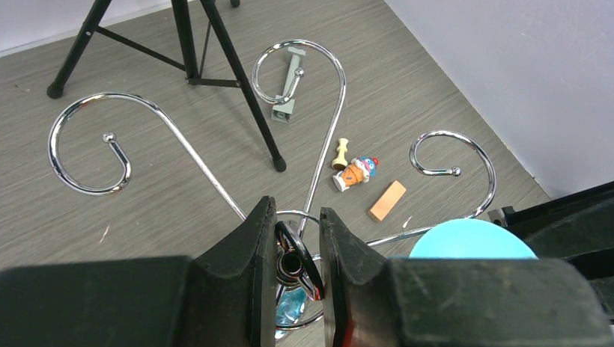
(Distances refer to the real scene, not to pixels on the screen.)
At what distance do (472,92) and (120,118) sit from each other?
0.654m

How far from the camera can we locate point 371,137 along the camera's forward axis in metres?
0.574

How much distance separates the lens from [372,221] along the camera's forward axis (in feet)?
1.699

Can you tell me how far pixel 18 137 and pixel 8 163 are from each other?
41 millimetres

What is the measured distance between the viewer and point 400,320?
1.30 inches

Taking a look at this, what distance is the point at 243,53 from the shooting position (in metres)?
0.584

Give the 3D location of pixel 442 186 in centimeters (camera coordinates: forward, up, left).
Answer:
(56.8, -2.3, -24.0)

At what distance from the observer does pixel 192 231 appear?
0.459m

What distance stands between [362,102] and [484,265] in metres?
0.585

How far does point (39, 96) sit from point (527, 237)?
0.626 metres

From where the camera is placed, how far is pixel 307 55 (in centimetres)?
61.1

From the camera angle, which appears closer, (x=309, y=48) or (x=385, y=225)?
(x=385, y=225)

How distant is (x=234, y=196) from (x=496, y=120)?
539 mm

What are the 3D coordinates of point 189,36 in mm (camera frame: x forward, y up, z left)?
(431, 184, 158)

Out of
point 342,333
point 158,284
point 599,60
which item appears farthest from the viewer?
point 599,60

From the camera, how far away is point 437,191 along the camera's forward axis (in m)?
0.562

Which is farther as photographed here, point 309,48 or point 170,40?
point 309,48

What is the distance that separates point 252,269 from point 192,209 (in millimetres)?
424

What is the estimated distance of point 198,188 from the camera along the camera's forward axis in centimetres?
48.2

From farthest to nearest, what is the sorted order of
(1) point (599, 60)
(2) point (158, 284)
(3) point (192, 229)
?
1. (1) point (599, 60)
2. (3) point (192, 229)
3. (2) point (158, 284)

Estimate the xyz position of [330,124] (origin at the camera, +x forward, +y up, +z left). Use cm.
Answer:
(54.0, 8.2, -4.0)

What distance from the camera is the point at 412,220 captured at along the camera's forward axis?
533mm

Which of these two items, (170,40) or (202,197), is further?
(170,40)
